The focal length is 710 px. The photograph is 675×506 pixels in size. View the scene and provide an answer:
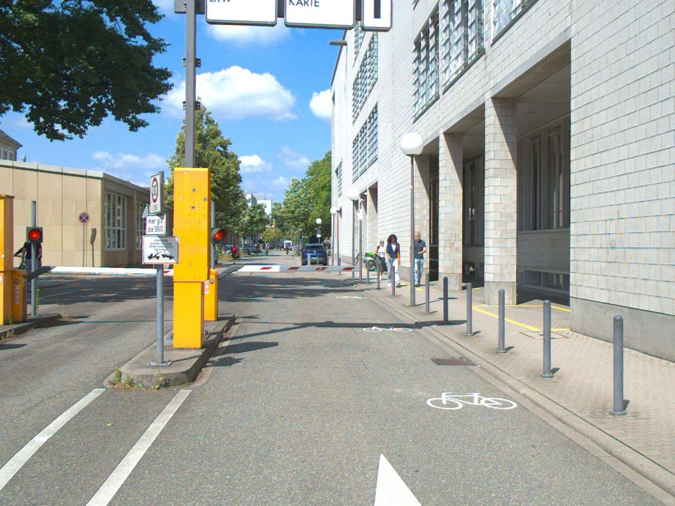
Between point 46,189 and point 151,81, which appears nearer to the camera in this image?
point 151,81

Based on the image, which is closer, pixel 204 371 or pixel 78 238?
pixel 204 371

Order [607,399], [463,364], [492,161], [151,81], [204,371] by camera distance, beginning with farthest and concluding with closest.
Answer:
[151,81] > [492,161] > [463,364] > [204,371] > [607,399]

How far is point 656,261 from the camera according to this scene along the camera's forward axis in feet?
30.9

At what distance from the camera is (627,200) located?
10.2 metres

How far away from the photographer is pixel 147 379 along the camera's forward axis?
7369mm

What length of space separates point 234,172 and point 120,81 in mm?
29115

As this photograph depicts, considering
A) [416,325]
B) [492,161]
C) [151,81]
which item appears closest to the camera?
[416,325]

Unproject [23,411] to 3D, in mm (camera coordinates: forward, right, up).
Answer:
(6317, -2771, -1337)

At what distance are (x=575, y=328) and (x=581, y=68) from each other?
413cm

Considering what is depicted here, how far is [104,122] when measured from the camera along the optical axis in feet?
84.5

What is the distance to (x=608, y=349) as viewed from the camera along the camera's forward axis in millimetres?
9857

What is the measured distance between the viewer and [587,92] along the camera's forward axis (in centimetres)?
1157

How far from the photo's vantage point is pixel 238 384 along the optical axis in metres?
7.77

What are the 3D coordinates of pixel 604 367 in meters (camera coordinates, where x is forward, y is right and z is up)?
(8.57, 3.19, -1.31)

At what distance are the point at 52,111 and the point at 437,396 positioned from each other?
2081cm

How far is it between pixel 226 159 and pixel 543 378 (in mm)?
45870

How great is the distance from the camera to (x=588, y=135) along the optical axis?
37.8ft

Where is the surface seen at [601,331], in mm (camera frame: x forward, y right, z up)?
(11078, 4091, -1165)

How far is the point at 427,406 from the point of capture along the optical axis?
269 inches

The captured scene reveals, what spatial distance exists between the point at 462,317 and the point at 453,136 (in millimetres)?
9436

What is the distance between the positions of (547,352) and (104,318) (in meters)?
8.70

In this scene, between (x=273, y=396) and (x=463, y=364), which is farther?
(x=463, y=364)
